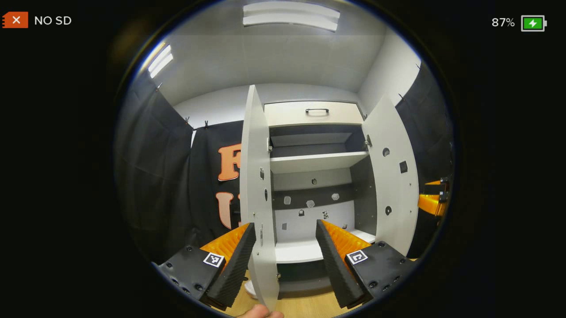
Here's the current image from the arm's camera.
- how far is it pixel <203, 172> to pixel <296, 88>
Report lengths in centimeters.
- 208 centimeters
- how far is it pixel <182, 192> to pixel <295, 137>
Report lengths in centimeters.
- 108 centimeters
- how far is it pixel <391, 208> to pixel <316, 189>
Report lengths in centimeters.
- 37 centimeters
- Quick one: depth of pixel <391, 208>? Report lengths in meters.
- 0.33 meters
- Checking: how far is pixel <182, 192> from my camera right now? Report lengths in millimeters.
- 971 millimeters
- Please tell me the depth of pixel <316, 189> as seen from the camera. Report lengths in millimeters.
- 651 millimeters
